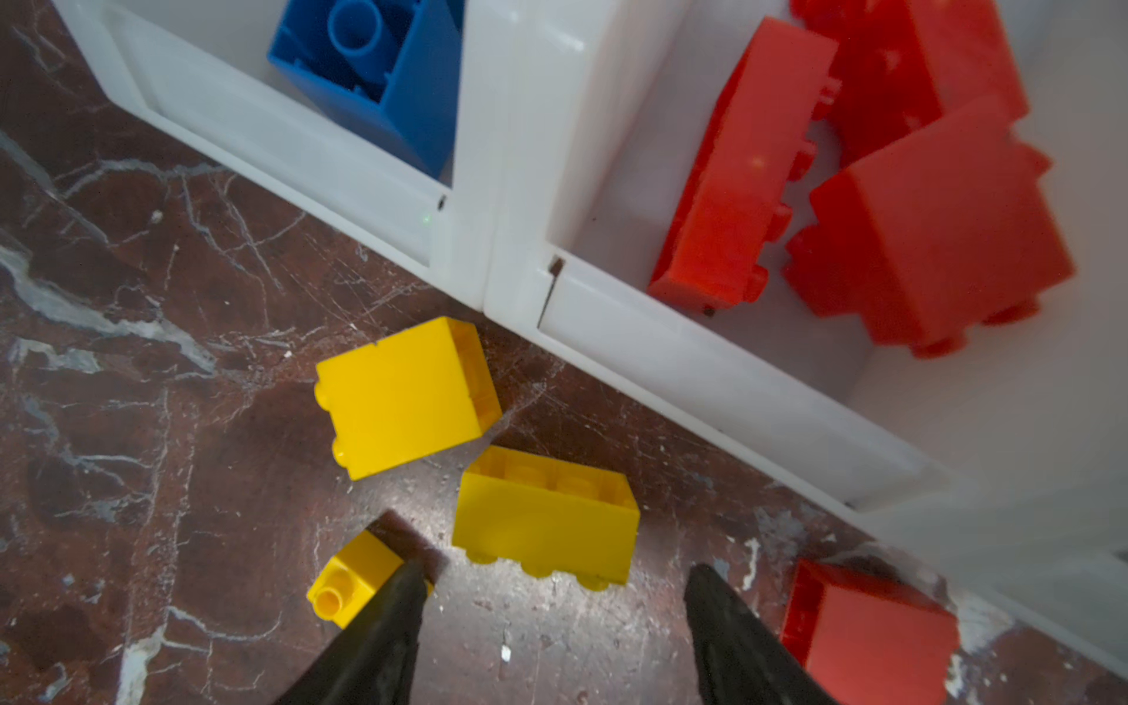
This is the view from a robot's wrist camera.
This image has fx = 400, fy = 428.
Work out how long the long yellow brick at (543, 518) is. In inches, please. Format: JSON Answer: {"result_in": 1.9}
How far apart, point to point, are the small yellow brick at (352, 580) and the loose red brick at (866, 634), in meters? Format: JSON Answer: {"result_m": 0.154}
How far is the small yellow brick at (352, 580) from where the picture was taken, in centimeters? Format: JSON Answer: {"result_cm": 12.2}
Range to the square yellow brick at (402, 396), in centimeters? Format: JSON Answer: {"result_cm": 10.8}
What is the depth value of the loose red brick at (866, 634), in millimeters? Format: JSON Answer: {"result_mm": 117}
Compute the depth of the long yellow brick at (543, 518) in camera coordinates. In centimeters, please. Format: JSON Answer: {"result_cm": 10.6}
